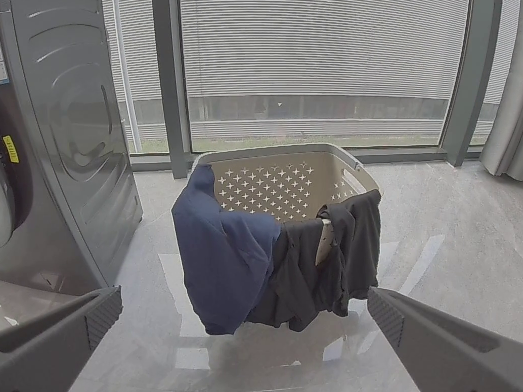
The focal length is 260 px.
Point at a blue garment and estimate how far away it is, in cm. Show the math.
Pixel: (225, 249)
Opposite edges: (173, 221), (263, 293)
Size in pixels = √((263 - 173)² + (293 - 221)²) = 115 px
Actual size ≈ 19.2 cm
Depth = focal length · actual size / size in pixels = 260 · 19.2 / 115 = 43.4 cm
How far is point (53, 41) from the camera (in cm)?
42.9
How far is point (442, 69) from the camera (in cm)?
111.8
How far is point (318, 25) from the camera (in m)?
1.03
